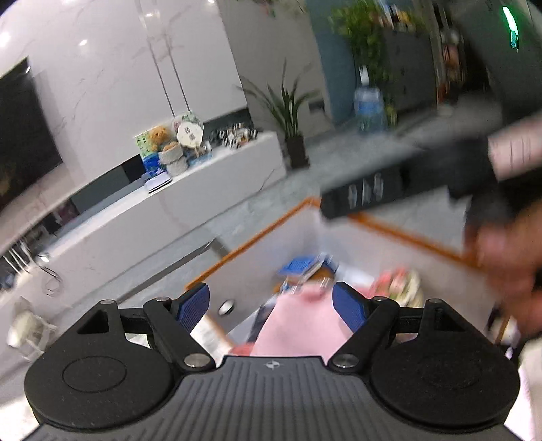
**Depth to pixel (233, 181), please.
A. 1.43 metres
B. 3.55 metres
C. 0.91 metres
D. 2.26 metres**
A. 1.43 metres

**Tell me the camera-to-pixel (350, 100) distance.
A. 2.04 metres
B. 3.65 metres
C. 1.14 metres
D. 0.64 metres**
A. 2.04 metres

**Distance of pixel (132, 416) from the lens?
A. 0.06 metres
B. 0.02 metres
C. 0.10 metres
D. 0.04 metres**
D. 0.04 metres

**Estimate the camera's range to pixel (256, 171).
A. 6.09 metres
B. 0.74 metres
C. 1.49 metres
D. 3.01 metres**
C. 1.49 metres

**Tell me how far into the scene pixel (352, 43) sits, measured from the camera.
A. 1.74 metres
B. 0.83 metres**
A. 1.74 metres

